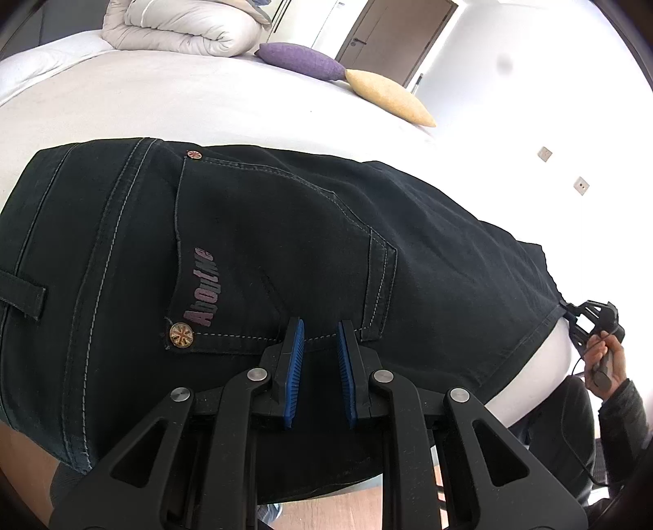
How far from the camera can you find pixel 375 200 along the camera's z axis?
211mm

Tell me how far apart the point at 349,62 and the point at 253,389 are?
3.869m

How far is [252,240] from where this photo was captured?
0.443 ft

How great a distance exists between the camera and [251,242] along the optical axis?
13.5 cm

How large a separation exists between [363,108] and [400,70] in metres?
3.237

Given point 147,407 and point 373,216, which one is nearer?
point 147,407

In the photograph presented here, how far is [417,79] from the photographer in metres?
2.890

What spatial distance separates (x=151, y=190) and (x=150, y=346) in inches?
3.44

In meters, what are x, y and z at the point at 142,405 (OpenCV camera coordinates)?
(-0.077, 0.059, 0.078)

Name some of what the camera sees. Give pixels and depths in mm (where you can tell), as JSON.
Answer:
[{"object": "yellow cushion", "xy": [387, 96], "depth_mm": 891}, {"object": "black pants", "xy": [285, 252], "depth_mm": 139}, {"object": "rolled duvet", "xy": [179, 29]}, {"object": "white bed", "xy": [163, 98], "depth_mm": 301}, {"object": "purple cushion", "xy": [302, 59], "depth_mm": 852}]

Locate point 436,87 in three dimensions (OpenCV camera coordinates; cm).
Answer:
(151.3, -234.5, 244.6)

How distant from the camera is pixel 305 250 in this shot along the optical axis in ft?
0.474

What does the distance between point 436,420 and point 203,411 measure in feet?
0.246

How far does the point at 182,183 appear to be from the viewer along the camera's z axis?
130 mm

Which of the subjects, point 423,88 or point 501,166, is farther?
point 423,88

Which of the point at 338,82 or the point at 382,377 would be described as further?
the point at 338,82

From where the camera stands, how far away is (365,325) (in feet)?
0.480

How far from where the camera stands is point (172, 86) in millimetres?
346
